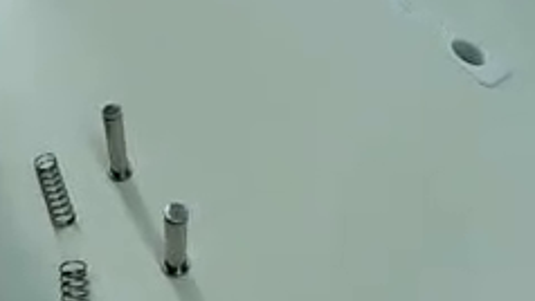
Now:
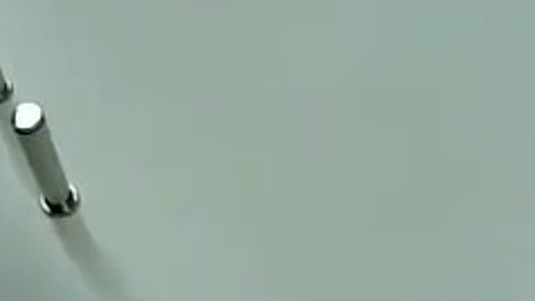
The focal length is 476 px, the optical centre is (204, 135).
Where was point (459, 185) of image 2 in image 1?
[467, 269]
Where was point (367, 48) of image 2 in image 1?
[408, 154]
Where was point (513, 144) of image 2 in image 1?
[513, 238]
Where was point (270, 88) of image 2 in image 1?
[333, 186]
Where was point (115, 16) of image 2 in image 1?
[213, 113]
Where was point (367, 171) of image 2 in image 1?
[399, 256]
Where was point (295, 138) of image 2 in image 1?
[349, 227]
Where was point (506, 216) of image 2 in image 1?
[500, 294]
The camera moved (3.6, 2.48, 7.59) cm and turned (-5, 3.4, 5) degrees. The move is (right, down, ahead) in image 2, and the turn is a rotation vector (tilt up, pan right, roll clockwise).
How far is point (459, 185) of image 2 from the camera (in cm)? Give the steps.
In image 1: (467, 269)
Lens distortion: too large to triangulate
Depth by eye: about 21.4 cm
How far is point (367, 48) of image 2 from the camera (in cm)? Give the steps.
In image 1: (408, 154)
Lens distortion: too large to triangulate
Depth by eye: about 27.1 cm
